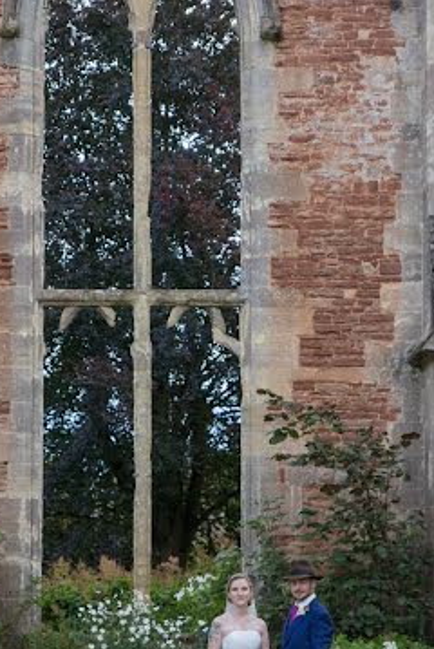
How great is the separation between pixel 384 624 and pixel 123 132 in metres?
9.64

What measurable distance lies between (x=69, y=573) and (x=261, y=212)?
5.51 meters

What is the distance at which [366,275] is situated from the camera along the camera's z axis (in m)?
14.2

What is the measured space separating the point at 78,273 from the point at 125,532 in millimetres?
2771

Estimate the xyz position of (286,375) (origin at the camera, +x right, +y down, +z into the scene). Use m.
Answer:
(0.50, 0.36, 14.04)

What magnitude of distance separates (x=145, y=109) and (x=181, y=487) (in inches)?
259

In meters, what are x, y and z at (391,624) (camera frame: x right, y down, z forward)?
(1.17, 2.01, 13.03)

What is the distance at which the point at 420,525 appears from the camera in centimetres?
1346

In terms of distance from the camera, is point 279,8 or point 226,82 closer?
point 279,8

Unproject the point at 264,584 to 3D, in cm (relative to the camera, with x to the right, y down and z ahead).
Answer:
(33, 181, 1355)

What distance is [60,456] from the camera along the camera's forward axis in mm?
20060

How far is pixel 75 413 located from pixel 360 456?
7380 mm

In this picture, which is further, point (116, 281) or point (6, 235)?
point (116, 281)

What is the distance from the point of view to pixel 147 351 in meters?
14.1

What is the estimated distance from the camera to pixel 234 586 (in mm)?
9690

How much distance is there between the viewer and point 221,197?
20881 millimetres

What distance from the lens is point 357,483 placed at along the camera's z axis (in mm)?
13383

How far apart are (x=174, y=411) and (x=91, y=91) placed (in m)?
3.79

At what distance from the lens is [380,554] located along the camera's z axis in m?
13.1

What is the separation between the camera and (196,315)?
68.4ft

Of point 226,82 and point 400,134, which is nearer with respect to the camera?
point 400,134
